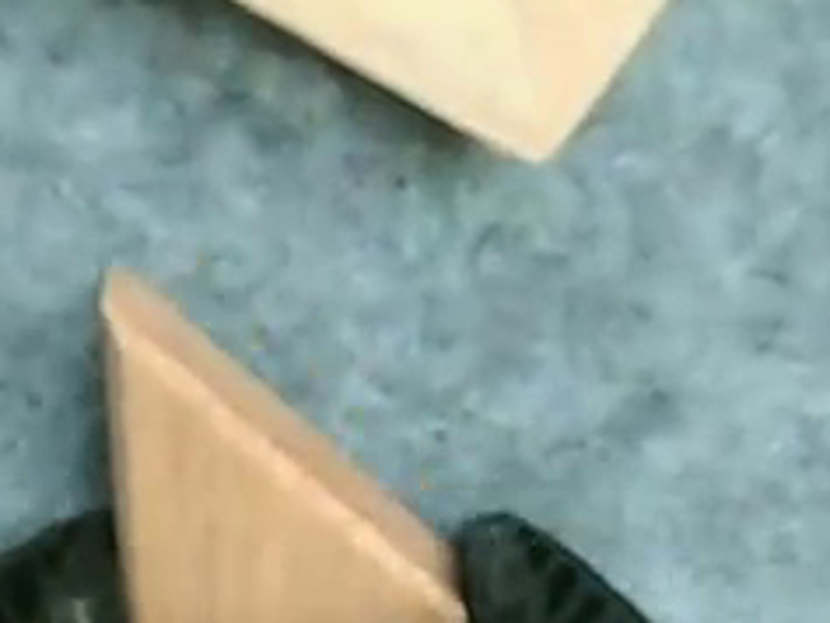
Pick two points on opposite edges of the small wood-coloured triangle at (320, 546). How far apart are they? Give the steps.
Actual size ~ 2.3 cm
Edges: (121, 566), (435, 536)
Apparent size = sqrt((435 - 121)**2 + (566 - 536)**2) = 315 px
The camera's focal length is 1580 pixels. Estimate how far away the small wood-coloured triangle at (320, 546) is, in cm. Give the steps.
Distance from the camera = focal length * actual size / apparent size = 1580 * 2.3 / 315 = 11.5 cm
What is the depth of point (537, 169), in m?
0.108
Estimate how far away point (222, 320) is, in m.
0.112
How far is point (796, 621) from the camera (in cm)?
12.2
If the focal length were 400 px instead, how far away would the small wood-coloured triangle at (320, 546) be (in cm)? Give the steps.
Distance from the camera = focal length * actual size / apparent size = 400 * 2.3 / 315 = 2.9 cm
